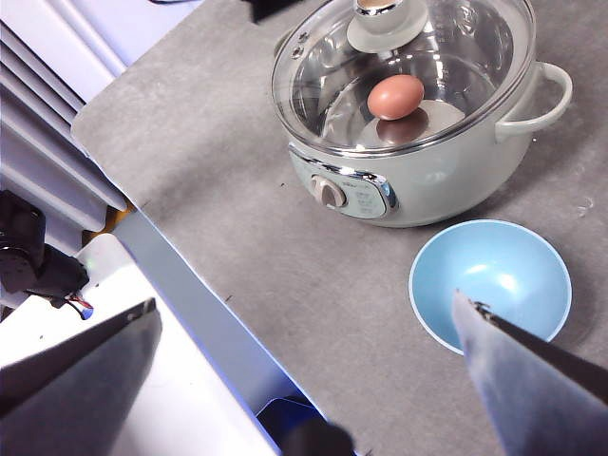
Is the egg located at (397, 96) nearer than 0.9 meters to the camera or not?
yes
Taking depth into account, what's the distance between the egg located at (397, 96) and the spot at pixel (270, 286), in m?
0.239 meters
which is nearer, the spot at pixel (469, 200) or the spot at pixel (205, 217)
the spot at pixel (469, 200)
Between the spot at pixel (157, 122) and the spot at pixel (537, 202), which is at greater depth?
the spot at pixel (157, 122)
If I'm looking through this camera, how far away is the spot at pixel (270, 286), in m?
0.473 meters
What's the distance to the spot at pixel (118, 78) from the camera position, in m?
0.816 meters
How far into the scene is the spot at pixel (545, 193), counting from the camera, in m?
0.422 meters
